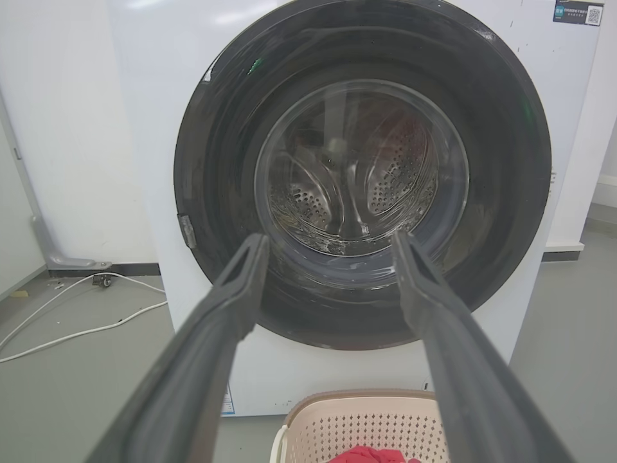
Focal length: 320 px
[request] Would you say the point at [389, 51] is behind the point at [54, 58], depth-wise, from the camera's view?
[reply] no
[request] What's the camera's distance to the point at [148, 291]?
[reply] It's roughly 1119 millimeters from the lens.
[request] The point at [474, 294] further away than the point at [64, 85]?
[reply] no
